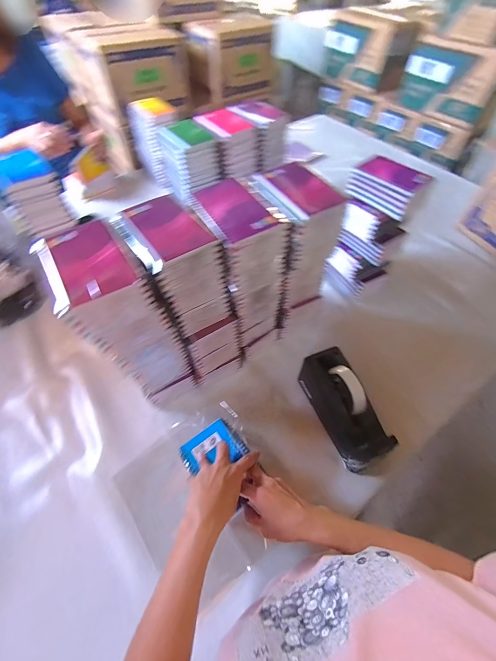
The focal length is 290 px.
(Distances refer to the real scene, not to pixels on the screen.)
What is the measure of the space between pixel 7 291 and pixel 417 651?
847 millimetres

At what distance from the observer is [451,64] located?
4.346ft

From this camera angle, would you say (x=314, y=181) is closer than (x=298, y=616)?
No

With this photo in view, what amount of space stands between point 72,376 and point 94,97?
155.9 centimetres

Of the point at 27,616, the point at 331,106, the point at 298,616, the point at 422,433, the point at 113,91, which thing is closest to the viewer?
the point at 298,616

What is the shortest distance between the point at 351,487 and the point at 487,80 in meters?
1.752

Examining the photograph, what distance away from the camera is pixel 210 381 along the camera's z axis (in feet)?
1.928

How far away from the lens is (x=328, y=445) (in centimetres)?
54.5

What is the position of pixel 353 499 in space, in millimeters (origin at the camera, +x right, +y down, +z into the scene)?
(179, 288, 493)

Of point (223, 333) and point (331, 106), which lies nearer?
point (223, 333)

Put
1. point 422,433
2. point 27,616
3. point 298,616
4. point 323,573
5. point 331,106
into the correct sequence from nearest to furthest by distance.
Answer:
point 298,616 → point 323,573 → point 27,616 → point 422,433 → point 331,106

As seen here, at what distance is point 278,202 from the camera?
422 mm

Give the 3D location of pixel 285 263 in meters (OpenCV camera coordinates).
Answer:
(0.059, -0.106, 0.459)

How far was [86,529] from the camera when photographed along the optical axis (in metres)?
0.459

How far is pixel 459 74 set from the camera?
4.323ft

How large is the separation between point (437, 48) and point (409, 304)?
1464 millimetres

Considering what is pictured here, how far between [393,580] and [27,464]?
57.7 cm

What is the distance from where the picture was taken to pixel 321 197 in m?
0.407

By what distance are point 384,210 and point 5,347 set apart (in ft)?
2.781

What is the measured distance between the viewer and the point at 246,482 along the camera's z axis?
0.429m

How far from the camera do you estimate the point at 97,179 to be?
910 mm

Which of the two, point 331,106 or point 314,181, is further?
point 331,106

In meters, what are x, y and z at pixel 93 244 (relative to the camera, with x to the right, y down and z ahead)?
(-0.191, -0.106, 0.358)
